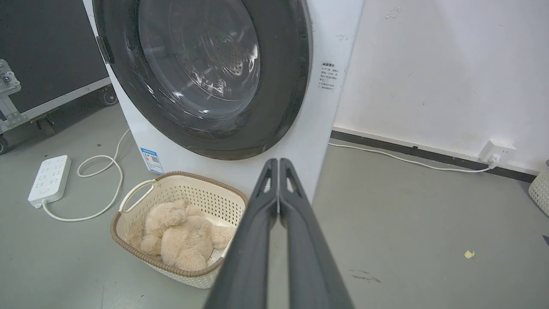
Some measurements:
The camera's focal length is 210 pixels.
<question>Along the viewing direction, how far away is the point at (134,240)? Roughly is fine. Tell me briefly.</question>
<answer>Close to 51 centimetres.</answer>
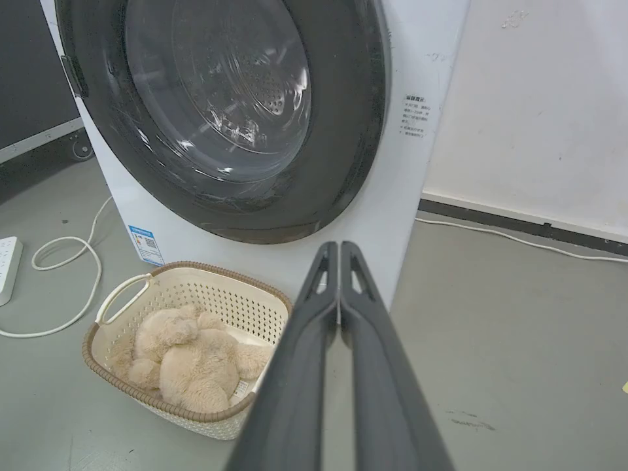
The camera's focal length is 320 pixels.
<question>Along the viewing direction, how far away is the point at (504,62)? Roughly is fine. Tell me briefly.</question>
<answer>Close to 74 centimetres.</answer>
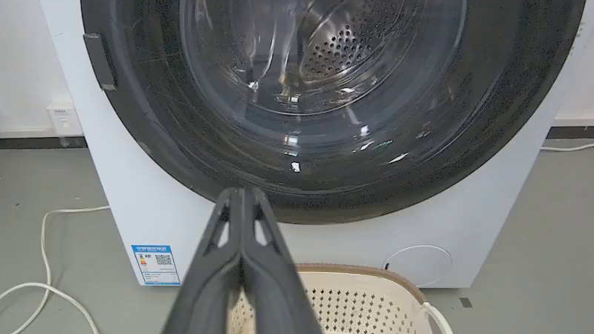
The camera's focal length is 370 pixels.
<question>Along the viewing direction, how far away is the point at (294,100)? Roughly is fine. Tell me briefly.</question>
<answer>Close to 50 centimetres.</answer>
